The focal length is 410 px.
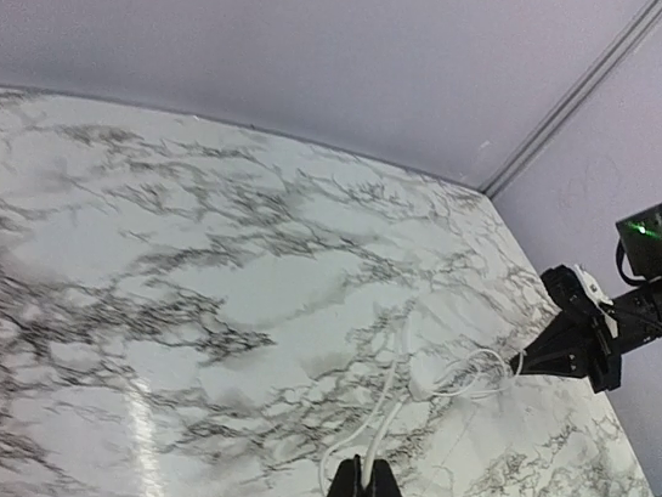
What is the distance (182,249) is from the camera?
357mm

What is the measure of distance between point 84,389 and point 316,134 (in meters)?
0.494

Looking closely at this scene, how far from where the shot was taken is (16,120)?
34.4 cm

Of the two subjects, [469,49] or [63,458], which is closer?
[63,458]

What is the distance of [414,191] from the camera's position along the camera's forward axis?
25.83 inches

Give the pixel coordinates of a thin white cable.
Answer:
(377, 410)

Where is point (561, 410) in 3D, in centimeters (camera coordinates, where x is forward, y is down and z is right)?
(46.5, 21.9, 31.2)

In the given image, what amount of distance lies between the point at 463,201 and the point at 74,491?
721 millimetres

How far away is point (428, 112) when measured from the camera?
646 mm

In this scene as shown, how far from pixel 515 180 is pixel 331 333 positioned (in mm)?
640

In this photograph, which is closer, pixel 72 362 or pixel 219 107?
pixel 72 362

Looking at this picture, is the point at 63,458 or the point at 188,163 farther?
the point at 188,163

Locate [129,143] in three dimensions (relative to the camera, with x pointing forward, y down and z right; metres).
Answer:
(0.409, -0.116, -0.224)

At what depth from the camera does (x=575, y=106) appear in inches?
27.26

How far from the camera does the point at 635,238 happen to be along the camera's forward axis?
1.033 ft

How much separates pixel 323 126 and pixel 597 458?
0.636 m

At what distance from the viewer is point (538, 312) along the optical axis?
1.978ft

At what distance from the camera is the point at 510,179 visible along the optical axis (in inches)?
32.55
